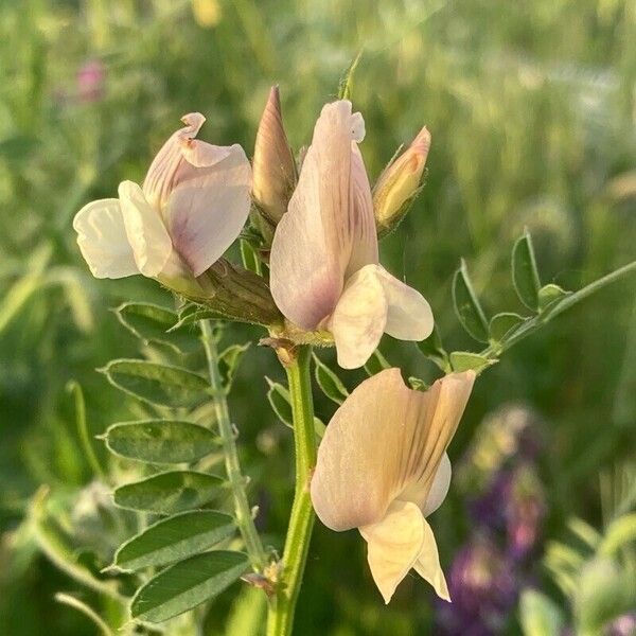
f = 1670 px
**Question:** the hairy flower bud at (272, 162) how wide
(in cm) Reply in plain English.
**Answer:** In reality, the hairy flower bud at (272, 162) is 0.4 centimeters wide.

**Question:** Can you estimate how long the green leaflet at (174, 540) is, in cm? Reply in plain English.
**Answer:** A ruler laid along the green leaflet at (174, 540) would read about 1.2 centimeters.

**Question:** Tell me how far it is between the small pink flower at (171, 214) and the green leaflet at (174, 540). (in cm) Reply in plain English.
**Answer:** The direct distance between the small pink flower at (171, 214) and the green leaflet at (174, 540) works out to 3.5 centimeters.

**Question:** wondering how long the flower cluster at (311, 300) is
(in cm) Reply in plain English.
**Answer:** The estimated length of the flower cluster at (311, 300) is 4.7 centimeters.

**Question:** Width of the green leaflet at (174, 540) please. (in cm) Reply in plain English.
**Answer:** For the green leaflet at (174, 540), the width is 0.4 centimeters.

